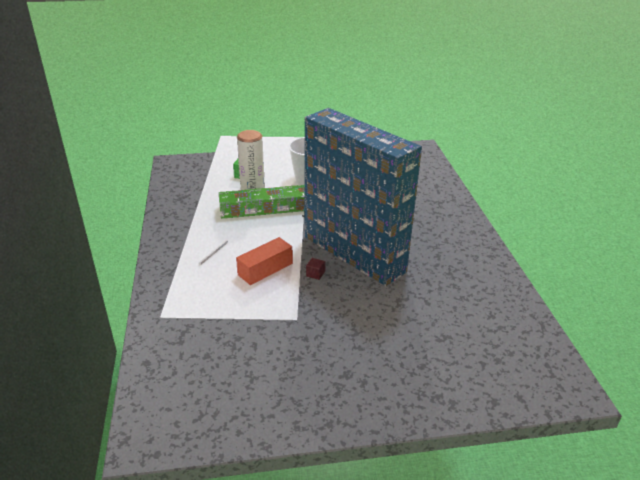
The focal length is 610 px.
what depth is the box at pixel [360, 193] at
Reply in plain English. It's 1012 millimeters away.
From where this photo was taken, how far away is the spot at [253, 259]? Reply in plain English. It's about 1057 millimeters away.
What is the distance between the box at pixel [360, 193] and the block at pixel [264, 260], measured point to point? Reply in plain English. It comes to 205 millimeters.
